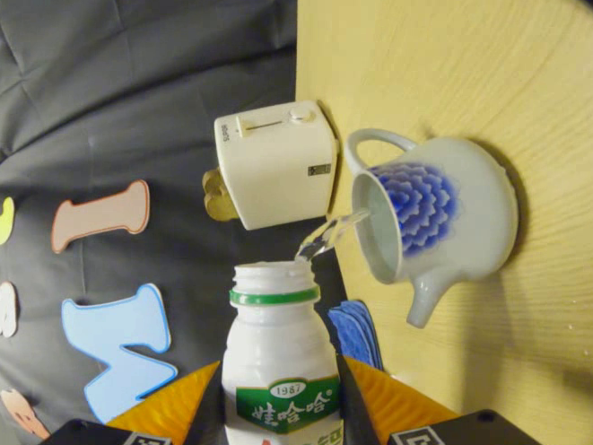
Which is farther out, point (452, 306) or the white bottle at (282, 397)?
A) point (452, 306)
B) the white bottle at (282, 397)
A) point (452, 306)
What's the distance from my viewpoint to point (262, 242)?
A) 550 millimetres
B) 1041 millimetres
A) 550 millimetres
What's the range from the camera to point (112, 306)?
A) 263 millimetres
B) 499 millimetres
B) 499 millimetres
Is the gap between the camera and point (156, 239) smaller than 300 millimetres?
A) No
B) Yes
A) No
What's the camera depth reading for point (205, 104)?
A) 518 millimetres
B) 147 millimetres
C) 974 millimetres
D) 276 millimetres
A) 518 millimetres
